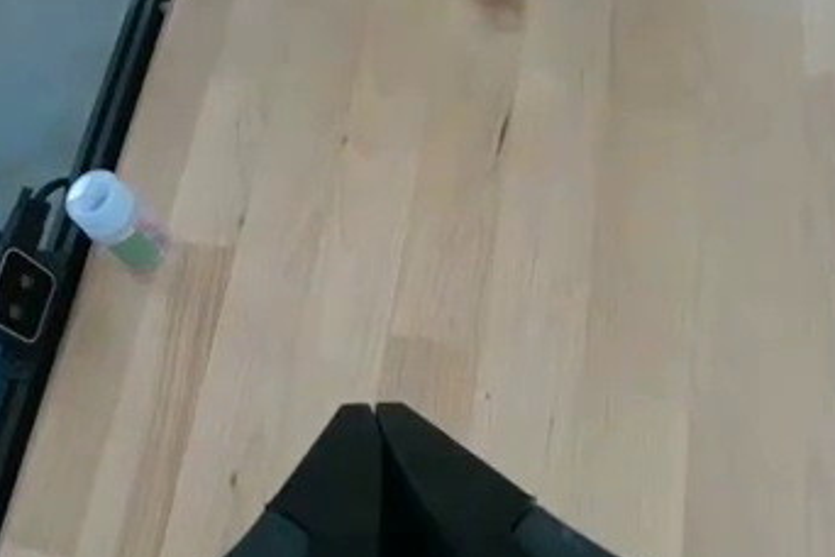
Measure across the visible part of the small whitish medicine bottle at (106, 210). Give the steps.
True size ≈ 6.5 cm
Opposite edges: (76, 180), (157, 261)
Size in the image = √((157 - 76)² + (261 - 180)²) = 115 px
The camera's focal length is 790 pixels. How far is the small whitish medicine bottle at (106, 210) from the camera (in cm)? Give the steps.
Distance = focal length × true size / size in the image = 790 × 6.5 / 115 = 44.7 cm
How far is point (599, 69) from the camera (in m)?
0.431
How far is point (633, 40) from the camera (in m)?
0.432
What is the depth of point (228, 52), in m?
0.511
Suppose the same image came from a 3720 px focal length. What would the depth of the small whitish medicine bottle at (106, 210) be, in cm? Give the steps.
Distance = focal length × true size / size in the image = 3720 × 6.5 / 115 = 210.3 cm
